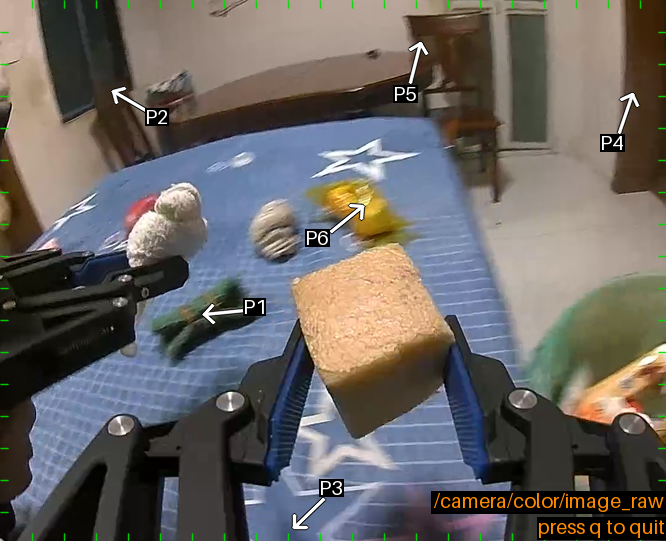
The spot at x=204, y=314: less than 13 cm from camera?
no
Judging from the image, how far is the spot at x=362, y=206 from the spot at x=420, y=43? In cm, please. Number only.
181.8
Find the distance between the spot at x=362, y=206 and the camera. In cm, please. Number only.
35.5
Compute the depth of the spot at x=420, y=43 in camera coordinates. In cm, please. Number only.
170.6
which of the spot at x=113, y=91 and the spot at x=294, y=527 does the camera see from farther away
spot at x=113, y=91
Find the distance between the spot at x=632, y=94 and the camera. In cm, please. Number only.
122.4
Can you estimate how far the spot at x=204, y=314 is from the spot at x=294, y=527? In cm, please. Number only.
18.5
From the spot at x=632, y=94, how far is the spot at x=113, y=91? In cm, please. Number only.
258.3
